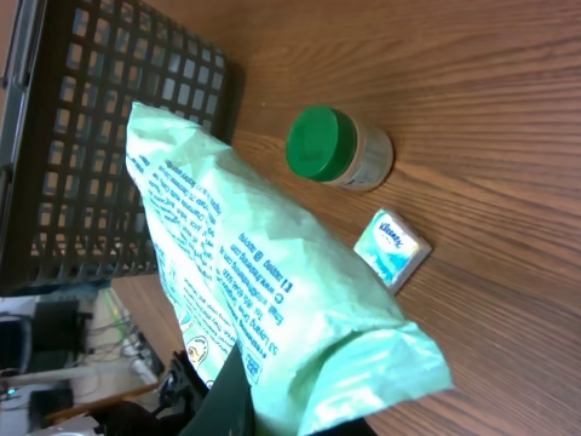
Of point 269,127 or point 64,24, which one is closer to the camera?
point 64,24

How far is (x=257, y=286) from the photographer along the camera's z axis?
0.235 ft

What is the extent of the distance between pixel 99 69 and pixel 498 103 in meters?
0.409

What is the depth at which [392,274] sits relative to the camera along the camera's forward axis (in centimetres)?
33.9

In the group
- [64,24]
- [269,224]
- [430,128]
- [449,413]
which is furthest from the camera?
[64,24]

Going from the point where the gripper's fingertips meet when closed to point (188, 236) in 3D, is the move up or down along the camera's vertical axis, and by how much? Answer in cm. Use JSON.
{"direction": "up", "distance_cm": 3.0}

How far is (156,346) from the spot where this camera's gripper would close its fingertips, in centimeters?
69.8

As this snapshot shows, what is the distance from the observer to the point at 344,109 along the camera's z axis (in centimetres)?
43.7

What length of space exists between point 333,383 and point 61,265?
51.2 centimetres

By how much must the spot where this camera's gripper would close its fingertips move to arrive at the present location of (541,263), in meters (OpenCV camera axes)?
(0.179, -0.002, 0.183)

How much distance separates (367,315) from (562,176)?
0.281 meters

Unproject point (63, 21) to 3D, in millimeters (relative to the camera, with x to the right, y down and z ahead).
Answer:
(-236, -205, 401)

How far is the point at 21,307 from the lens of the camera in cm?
324.3

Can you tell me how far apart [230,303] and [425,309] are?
0.298 m

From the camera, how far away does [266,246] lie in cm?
7.4

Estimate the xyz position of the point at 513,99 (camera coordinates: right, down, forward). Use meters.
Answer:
(0.174, -0.092, 0.305)

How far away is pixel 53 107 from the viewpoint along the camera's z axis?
16.41 inches

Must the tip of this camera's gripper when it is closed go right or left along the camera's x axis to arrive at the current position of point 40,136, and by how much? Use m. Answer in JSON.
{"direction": "left", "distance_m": 0.268}

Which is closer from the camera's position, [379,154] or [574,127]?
[574,127]

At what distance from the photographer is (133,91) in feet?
1.546

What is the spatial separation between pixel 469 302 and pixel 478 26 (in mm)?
232

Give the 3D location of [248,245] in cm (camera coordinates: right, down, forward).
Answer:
(-0.8, 0.5, 7.7)

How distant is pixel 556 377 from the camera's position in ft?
0.865

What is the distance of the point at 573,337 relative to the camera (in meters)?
0.260

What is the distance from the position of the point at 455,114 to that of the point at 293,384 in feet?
1.085

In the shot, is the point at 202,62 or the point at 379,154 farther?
the point at 202,62

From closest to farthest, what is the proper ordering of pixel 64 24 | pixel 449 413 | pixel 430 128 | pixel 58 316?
pixel 449 413 → pixel 430 128 → pixel 64 24 → pixel 58 316
